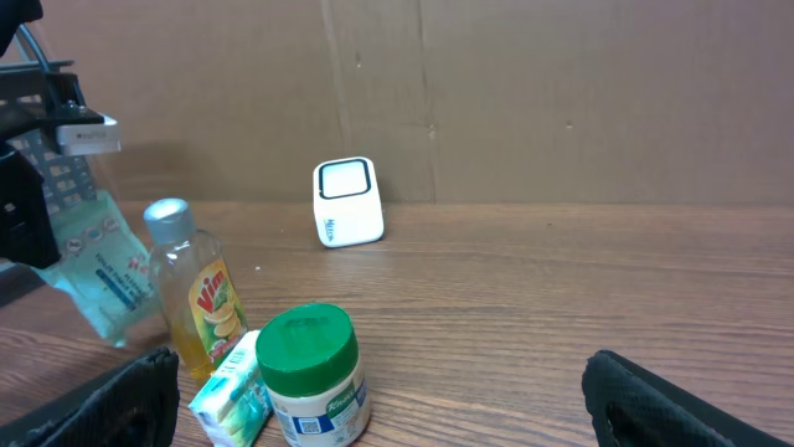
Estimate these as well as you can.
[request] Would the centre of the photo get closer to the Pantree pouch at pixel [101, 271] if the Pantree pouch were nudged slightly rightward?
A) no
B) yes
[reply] B)
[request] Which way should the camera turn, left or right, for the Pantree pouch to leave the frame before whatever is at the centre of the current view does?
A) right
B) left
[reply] A)
